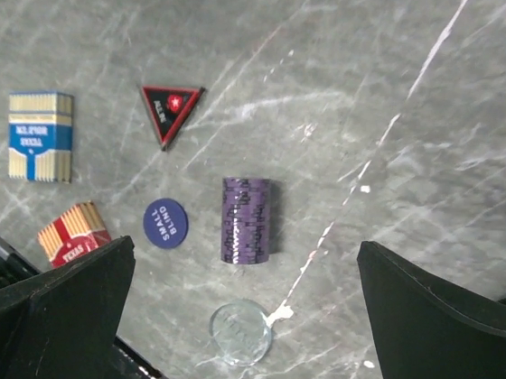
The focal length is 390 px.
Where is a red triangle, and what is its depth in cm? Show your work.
Location: (171, 100)
Opposite edges: (170, 143), (172, 88)
Apparent size = sqrt((172 - 170)**2 + (143 - 88)**2) = 55 px
Actual size ~ 5.0 cm
Depth = focal length * actual size / apparent size = 390 * 5.0 / 55 = 35.5 cm
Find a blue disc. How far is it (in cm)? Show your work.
Location: (165, 219)
Opposite edges: (165, 198), (165, 248)
Apparent size = 248 - 198 = 50 px
Actual size ~ 4.8 cm
Depth = focal length * actual size / apparent size = 390 * 4.8 / 50 = 37.4 cm
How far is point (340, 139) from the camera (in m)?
0.316
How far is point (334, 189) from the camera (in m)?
0.320
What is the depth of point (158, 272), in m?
0.380
